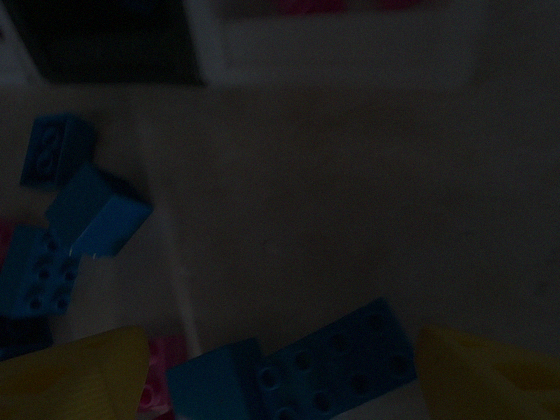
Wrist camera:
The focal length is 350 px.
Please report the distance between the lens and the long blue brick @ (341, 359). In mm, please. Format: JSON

{"answer_mm": 132}

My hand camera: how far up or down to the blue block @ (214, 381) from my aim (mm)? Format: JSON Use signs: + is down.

{"down_mm": 46}

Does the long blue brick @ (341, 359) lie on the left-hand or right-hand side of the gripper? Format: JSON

{"answer": "right"}

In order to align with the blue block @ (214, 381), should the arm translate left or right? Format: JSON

{"answer": "left"}

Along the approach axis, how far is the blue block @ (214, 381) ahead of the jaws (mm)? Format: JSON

{"answer_mm": 25}

